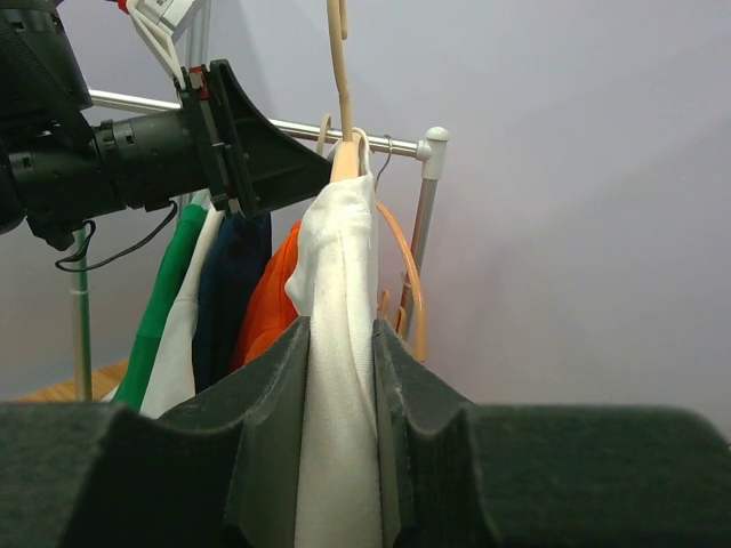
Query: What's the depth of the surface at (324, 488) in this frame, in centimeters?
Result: 11.0 cm
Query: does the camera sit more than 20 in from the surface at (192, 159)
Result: nope
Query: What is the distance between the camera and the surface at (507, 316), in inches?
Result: 28.5 in
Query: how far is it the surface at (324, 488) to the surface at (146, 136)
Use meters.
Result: 0.250 m
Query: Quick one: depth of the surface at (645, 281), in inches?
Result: 24.3 in
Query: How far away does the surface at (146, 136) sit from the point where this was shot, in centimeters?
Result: 27.7 cm
